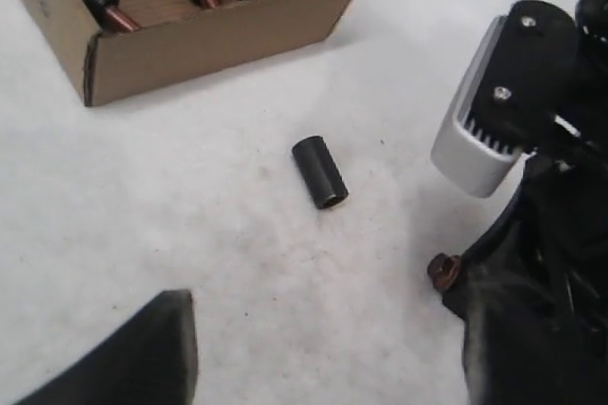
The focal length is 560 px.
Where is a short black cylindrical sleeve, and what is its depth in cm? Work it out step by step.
Pixel: (320, 174)
Opposite edges: (304, 139), (334, 204)
Size in pixels = √((334 - 304)² + (204 - 139)²) = 72 px
Physical size ≈ 3.7 cm
Distance = focal length × physical size / size in pixels = 560 × 3.7 / 72 = 28.8 cm
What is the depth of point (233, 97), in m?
0.297
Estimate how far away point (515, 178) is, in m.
0.350
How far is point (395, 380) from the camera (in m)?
0.253
